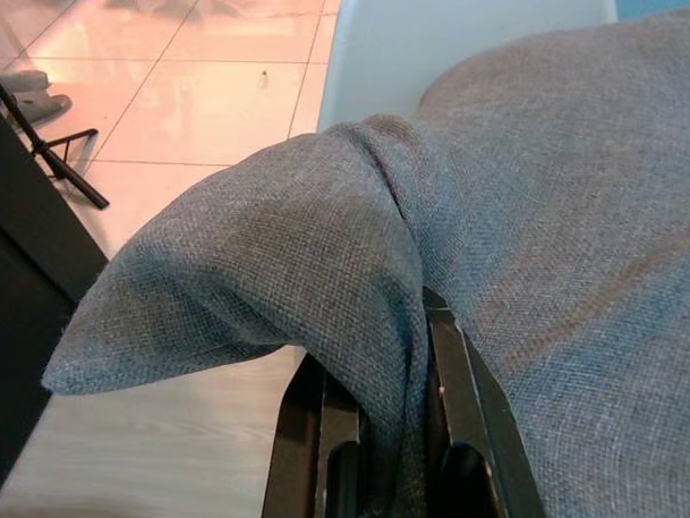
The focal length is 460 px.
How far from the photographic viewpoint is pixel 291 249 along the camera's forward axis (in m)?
0.078

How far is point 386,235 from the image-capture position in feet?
0.278

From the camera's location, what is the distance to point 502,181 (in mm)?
126

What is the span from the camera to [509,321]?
4.07 inches

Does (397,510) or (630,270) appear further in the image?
(630,270)

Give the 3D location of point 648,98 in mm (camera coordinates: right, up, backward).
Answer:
(97, 51, -145)

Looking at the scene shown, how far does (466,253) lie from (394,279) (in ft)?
0.142

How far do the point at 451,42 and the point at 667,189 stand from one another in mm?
255

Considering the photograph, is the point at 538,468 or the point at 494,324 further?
the point at 494,324

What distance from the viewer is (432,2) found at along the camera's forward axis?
1.050 ft

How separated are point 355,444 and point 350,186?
2.03 inches

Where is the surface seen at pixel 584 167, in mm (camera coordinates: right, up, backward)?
(68, 26, -131)

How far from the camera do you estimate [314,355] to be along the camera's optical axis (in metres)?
0.071

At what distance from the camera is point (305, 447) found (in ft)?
0.212

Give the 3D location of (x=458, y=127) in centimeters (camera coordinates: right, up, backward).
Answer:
(3.4, 4.0, -13.9)

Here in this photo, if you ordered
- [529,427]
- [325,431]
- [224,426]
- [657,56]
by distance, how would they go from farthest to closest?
[224,426] → [657,56] → [529,427] → [325,431]

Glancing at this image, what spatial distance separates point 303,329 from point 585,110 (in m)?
0.124

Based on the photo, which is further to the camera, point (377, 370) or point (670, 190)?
point (670, 190)

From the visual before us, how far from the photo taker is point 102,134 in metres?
1.331

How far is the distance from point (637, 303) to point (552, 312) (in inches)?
0.73

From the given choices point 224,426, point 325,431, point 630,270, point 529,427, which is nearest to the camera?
point 325,431

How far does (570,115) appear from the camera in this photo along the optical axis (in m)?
0.142

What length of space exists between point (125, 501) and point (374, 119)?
2.923 ft
